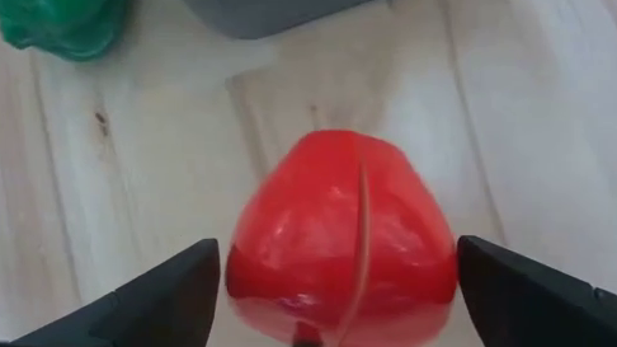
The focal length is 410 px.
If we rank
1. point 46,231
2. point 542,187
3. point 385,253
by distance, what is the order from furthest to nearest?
point 46,231, point 542,187, point 385,253

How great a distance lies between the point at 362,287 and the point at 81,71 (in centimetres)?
14.4

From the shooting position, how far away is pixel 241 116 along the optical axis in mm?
151

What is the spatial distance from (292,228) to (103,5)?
0.349 ft

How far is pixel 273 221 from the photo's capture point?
0.092 metres

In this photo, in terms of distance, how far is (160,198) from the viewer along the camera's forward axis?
15.0 centimetres

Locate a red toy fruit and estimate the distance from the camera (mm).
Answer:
(337,249), 87 mm

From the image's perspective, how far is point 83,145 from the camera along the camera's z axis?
0.158 meters

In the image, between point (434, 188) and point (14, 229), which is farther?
point (14, 229)

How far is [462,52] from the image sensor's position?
0.143m

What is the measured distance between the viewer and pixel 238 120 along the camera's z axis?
15.1cm

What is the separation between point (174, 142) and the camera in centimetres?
15.3

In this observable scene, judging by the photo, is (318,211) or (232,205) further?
(232,205)

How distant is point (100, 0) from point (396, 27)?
3.97 inches

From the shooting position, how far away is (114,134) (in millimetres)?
157

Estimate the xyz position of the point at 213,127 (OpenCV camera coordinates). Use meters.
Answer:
(-0.035, -0.017, 0.152)

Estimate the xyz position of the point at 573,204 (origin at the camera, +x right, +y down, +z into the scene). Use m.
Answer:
(0.083, 0.010, 0.130)
